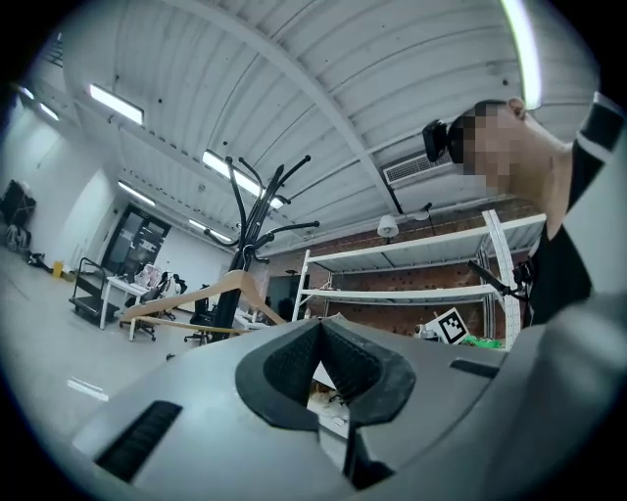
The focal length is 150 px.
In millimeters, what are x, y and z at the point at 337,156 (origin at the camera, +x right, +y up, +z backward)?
(277, 1113, -1596)

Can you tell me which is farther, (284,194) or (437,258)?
(284,194)

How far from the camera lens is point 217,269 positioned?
465.2cm

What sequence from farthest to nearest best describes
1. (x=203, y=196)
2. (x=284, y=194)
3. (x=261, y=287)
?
(x=261, y=287) → (x=203, y=196) → (x=284, y=194)

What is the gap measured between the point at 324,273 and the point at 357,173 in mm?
1610

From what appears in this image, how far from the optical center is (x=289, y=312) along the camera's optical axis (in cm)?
212.2

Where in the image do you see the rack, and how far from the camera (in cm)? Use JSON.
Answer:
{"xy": [246, 236], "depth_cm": 42.1}

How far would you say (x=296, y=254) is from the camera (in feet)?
11.085

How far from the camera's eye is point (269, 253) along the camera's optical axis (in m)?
4.201

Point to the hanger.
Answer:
(211, 298)

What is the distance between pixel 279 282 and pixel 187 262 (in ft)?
12.236

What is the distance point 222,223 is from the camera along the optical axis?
12.464 ft

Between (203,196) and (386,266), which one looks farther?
(203,196)

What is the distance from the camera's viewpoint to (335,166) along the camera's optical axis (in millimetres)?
1739

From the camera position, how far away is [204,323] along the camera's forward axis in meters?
2.251

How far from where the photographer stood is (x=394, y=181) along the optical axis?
4.677 ft

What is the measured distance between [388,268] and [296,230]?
2.075 meters

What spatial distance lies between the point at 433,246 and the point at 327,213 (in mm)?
1891

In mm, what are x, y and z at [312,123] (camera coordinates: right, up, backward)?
(-24, 1314, -1283)
